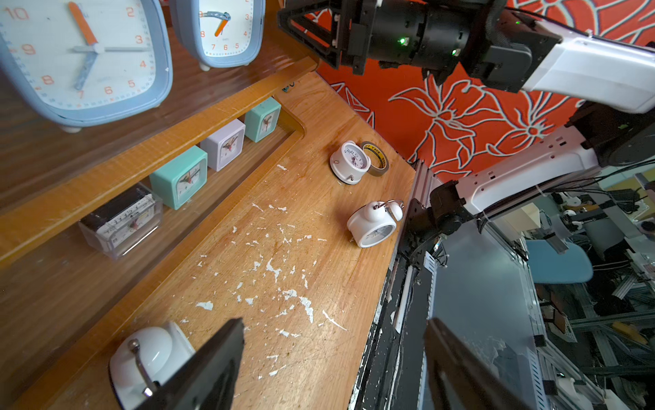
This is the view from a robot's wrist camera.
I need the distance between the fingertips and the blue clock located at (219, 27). 29.0 centimetres
